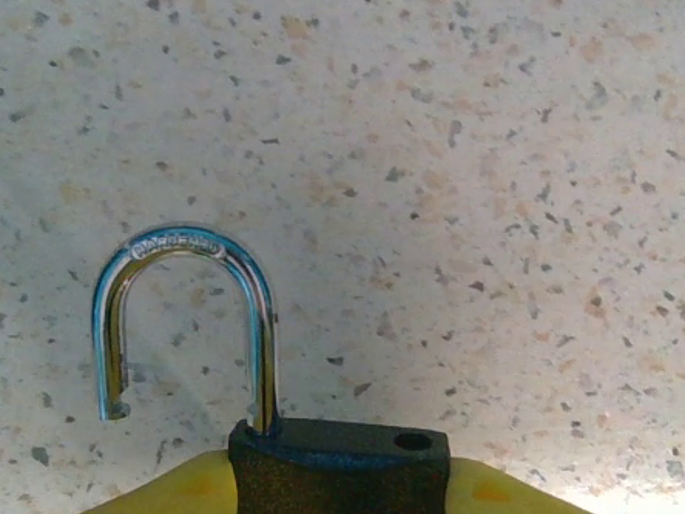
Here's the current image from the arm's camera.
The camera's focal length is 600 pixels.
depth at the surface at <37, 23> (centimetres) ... 11.3
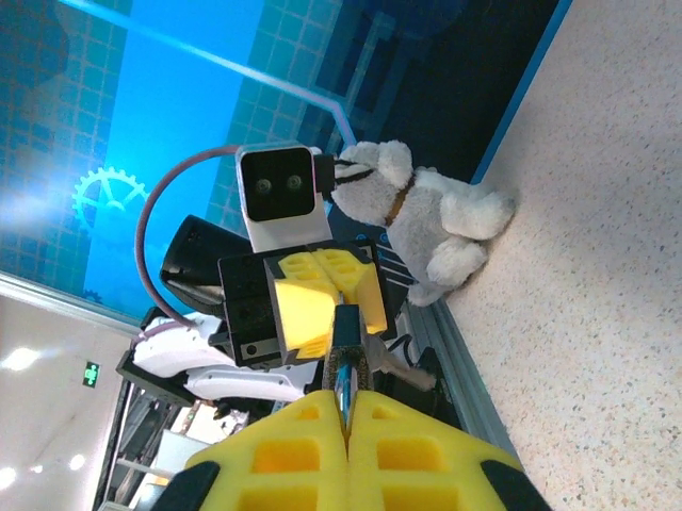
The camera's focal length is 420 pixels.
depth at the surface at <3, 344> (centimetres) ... 339.1
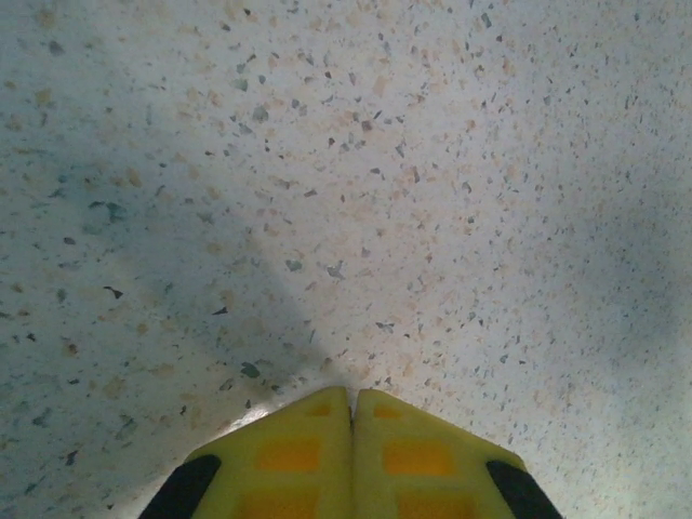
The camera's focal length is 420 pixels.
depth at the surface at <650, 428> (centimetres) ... 23.8
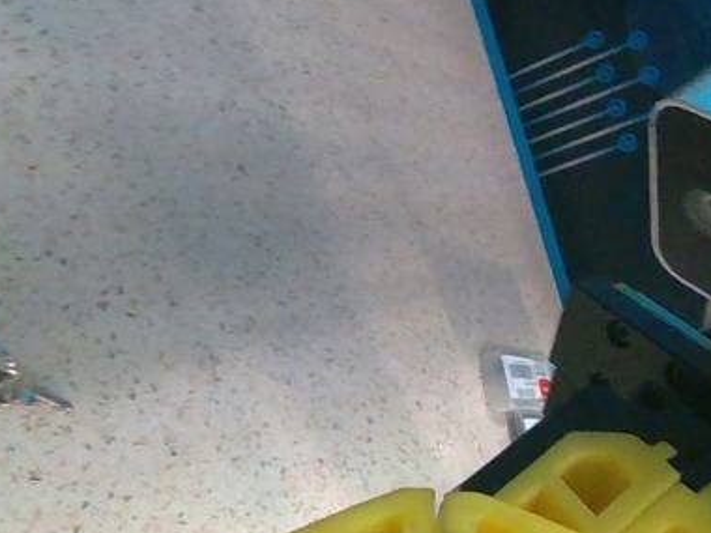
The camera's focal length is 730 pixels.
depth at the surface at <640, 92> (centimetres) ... 68.2
